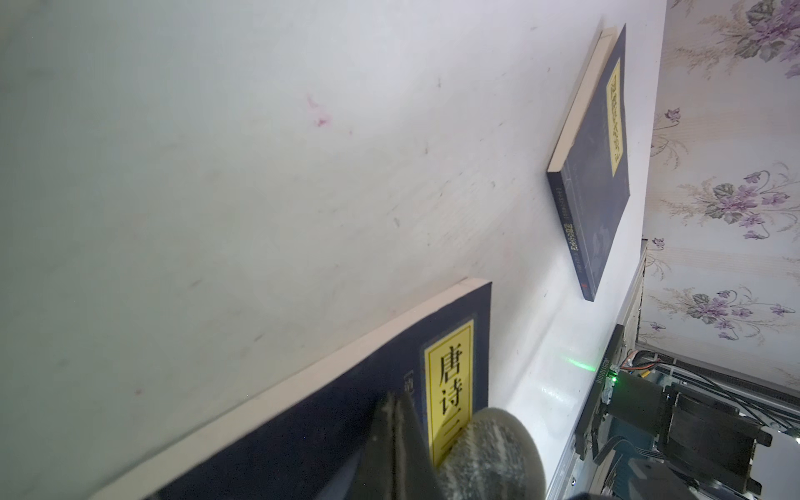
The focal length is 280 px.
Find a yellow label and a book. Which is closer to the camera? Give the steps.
Yellow label: pixel (448, 356), depth ≈ 11.2 cm
Book: pixel (587, 171), depth ≈ 20.1 cm
Compare the depths: 11.2 < 20.1
Closer: yellow label
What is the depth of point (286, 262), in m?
0.076
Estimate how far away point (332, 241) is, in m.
0.084
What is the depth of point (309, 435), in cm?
7.6
